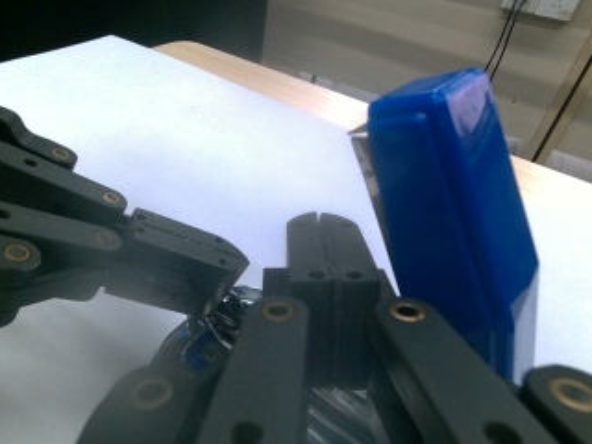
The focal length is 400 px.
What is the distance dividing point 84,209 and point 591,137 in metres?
1.399

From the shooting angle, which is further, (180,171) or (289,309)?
(180,171)

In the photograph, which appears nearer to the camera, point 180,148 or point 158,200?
point 158,200

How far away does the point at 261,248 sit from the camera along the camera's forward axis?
205 mm

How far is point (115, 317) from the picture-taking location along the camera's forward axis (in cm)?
16.6

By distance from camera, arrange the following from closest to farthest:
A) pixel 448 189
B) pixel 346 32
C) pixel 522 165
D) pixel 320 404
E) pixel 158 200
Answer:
pixel 448 189 < pixel 320 404 < pixel 158 200 < pixel 522 165 < pixel 346 32

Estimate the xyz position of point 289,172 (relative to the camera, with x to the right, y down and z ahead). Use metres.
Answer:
(-0.004, -0.031, 0.258)

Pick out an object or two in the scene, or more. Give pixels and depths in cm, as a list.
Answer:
- white counter [143,121]: 29.1 cm

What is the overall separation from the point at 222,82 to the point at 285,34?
1.206m

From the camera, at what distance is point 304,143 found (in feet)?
0.943

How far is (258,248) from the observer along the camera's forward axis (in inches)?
8.05

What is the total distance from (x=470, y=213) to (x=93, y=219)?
0.103 meters

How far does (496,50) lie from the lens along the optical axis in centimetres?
113.8

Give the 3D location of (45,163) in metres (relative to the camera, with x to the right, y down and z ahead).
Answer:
(-0.074, -0.017, 0.115)

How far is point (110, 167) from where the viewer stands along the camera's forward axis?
246 mm

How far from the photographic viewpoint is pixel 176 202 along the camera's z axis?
226mm

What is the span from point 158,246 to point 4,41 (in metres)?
0.720

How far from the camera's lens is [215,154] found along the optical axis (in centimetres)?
26.6
